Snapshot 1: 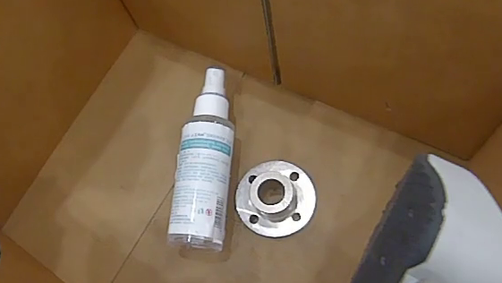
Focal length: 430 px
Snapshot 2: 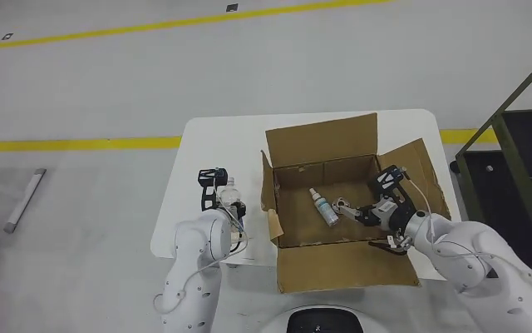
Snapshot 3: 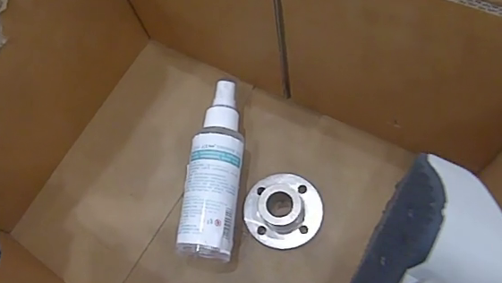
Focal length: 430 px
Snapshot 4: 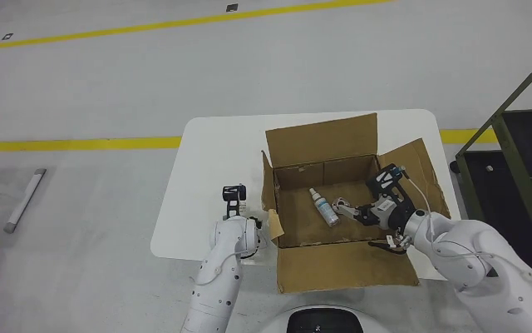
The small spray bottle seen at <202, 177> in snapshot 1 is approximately 4 centimeters in width.
